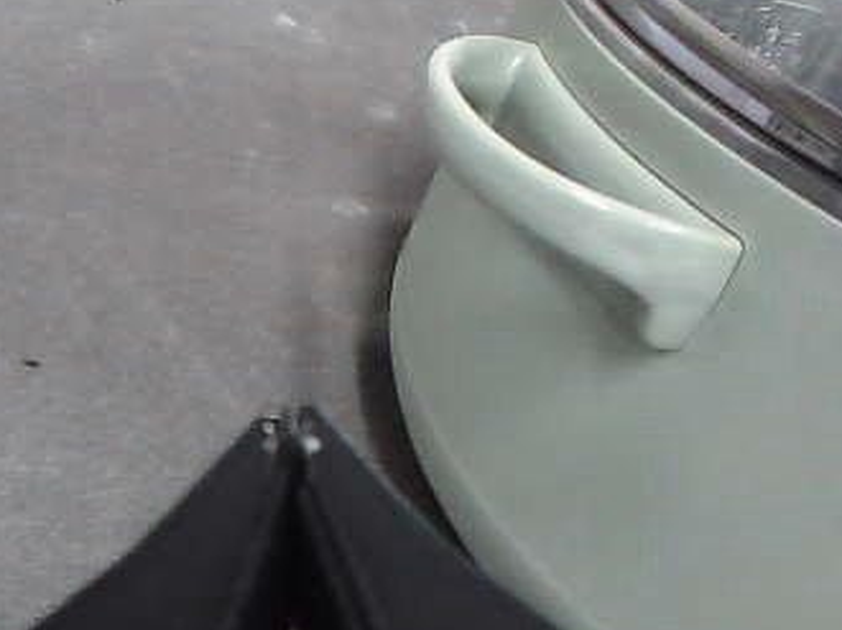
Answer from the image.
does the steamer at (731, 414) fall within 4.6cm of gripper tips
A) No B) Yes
A
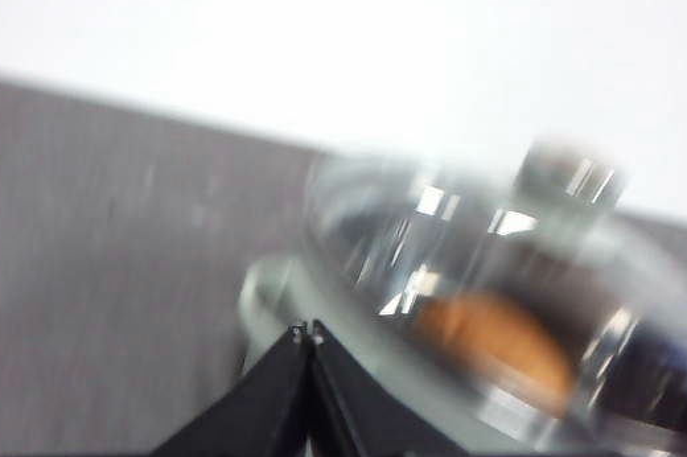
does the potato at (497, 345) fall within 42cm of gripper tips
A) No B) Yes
B
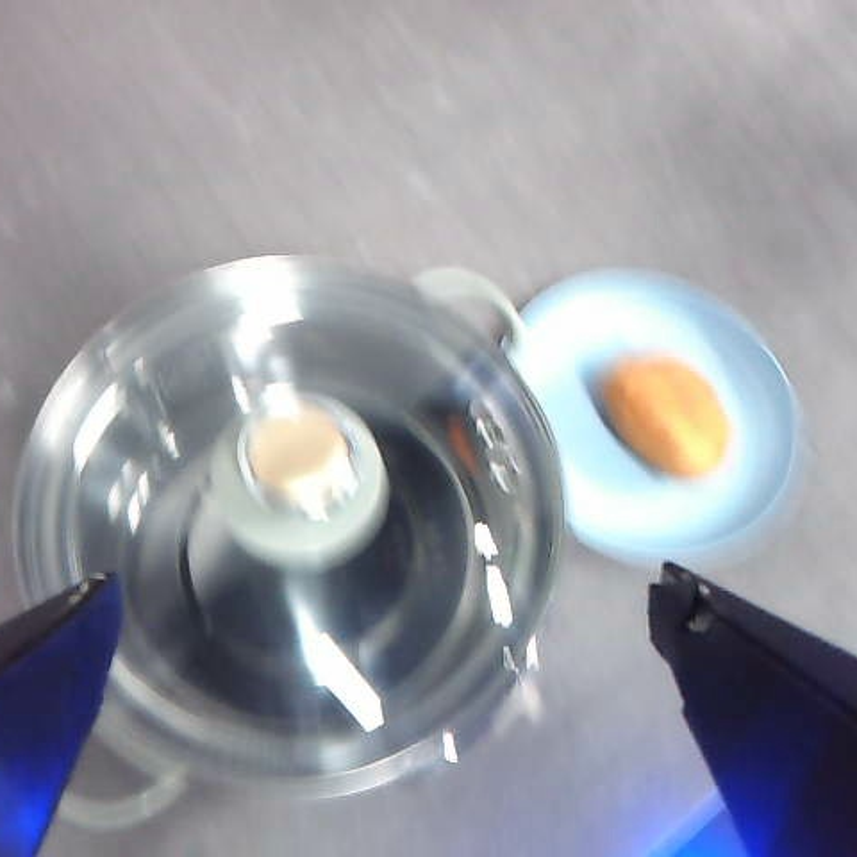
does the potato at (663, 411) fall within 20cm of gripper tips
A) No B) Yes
A
